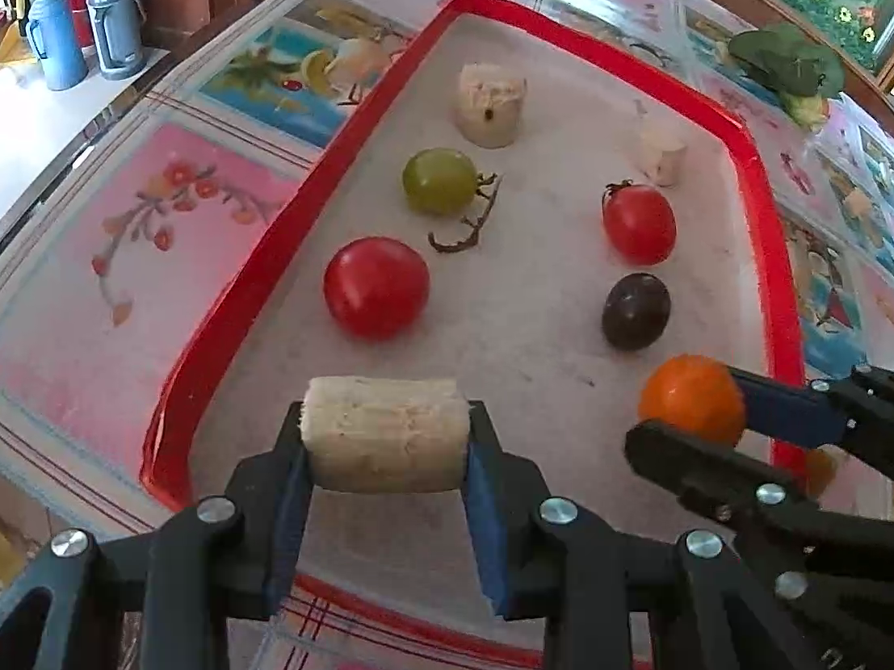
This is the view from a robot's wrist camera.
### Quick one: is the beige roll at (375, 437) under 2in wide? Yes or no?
yes

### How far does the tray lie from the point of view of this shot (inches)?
6.6in

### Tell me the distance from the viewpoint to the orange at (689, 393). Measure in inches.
4.6in

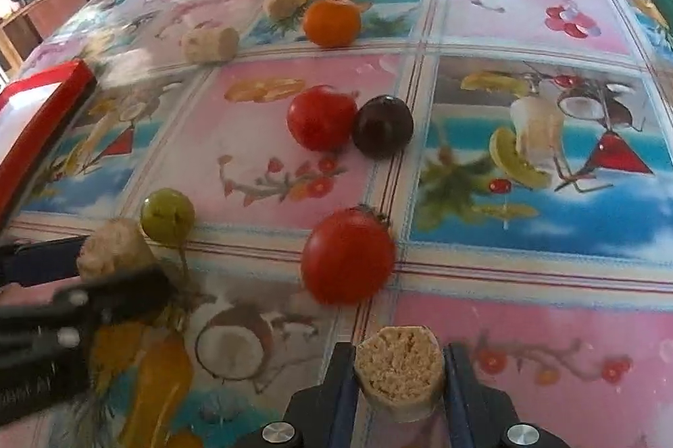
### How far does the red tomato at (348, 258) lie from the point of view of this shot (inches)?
5.1in

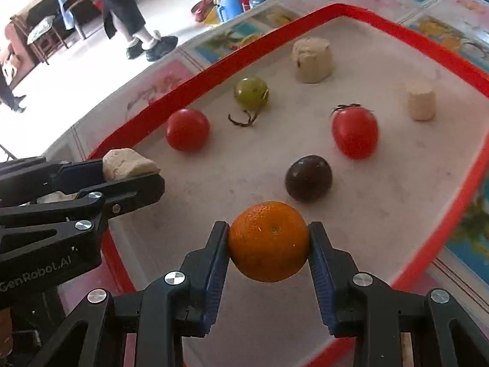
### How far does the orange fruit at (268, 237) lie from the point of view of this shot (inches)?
4.0in

